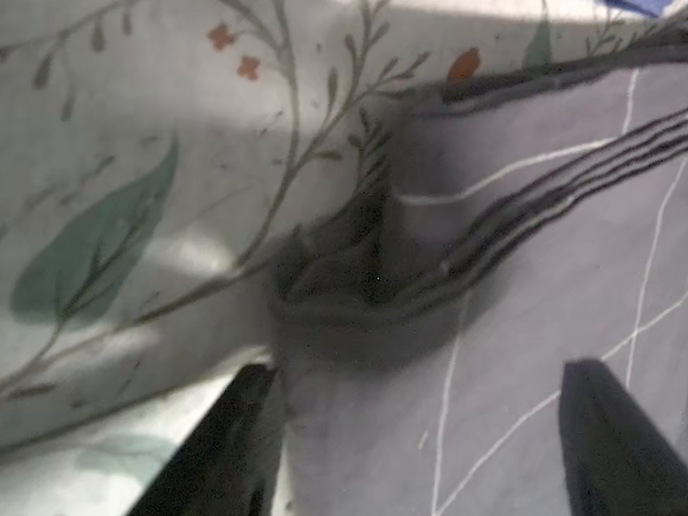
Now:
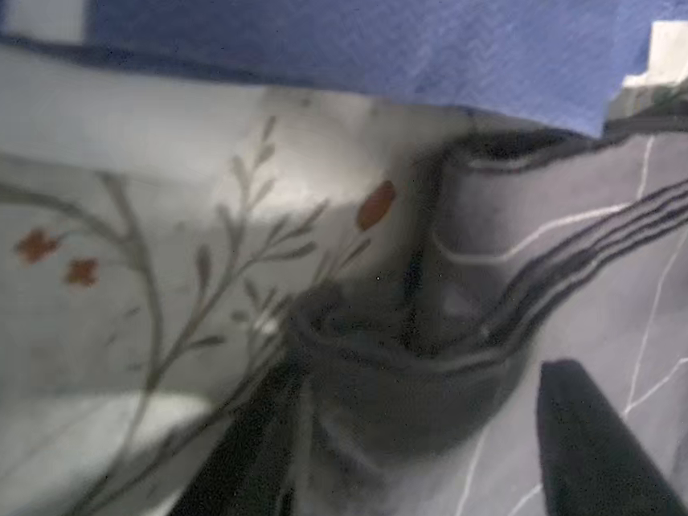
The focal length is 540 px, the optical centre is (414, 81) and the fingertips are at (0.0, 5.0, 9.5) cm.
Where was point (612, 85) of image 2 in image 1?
out of view
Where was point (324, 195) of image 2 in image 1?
[425, 47]
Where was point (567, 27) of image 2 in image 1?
out of view
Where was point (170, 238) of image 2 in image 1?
[311, 55]
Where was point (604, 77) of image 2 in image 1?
out of view
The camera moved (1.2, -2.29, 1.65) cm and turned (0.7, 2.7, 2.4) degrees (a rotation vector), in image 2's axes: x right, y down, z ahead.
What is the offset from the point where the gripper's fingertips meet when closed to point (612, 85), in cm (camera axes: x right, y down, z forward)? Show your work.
Match in image 1: out of view, so can't triangulate
Depth by eye ≈ 10.5 cm
Right of the camera = (x - centre x) · depth / focal length = (612 - 414) · 10.5 / 540 = 3.9 cm
Down from the camera = (y - centre y) · depth / focal length = (85 - 81) · 10.5 / 540 = 0.1 cm
Offset = (right, down, depth) - fingertips = (3.9, 0.1, 10.5) - (0.0, 5.0, 9.5) = (3.9, -4.9, 1.0) cm
Between the fingers? no
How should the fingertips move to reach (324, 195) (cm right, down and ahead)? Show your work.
Match in image 1: (425, 47)
Lens distortion: small
Without the rotation = (425, 47) rotated by (-0.7, -2.7, -2.4) degrees = (398, 54)
Parallax in y = 54 - 195 = -141 px
Pixels from centre = 54 - 81 = -27 px
Depth = (focal length · move down - pixels from centre · move ahead) / parallax = (540 · (-2.29) - (-27) · 1.65) / (-141) = (-1236.6 - (-44.55)) / (-141) = -1192.05 / (-141) = 8.5 cm
Right of the camera = (x - centre x) · depth / focal length = (324 - 414) · 8.5 / 540 = -1.4 cm
Down from the camera = (y - centre y) · depth / focal length = (195 - 81) · 8.5 / 540 = 1.8 cm
Offset = (right, down, depth) - fingertips = (-1.4, 1.8, 8.5) - (0.0, 5.0, 9.5) = (-1.4, -3.2, -1.0) cm
Between the fingers? no
